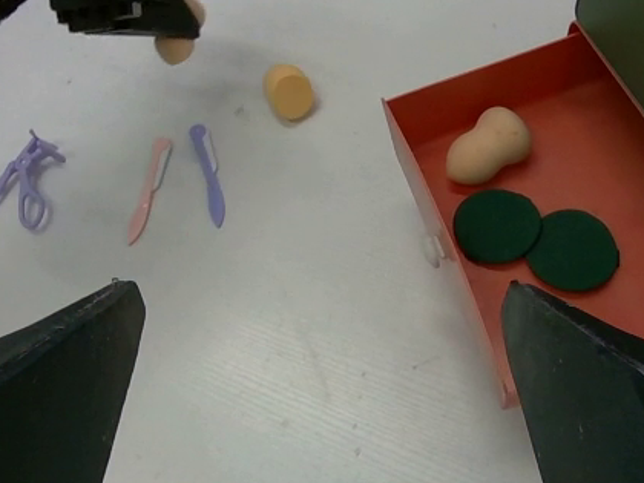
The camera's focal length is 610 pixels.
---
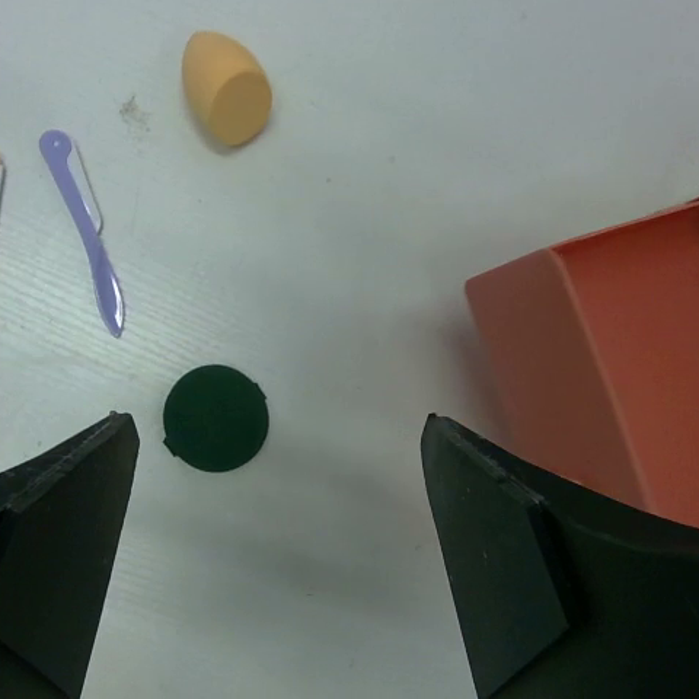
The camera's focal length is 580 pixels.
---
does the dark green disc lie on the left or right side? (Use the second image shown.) left
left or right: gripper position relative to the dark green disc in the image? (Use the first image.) left
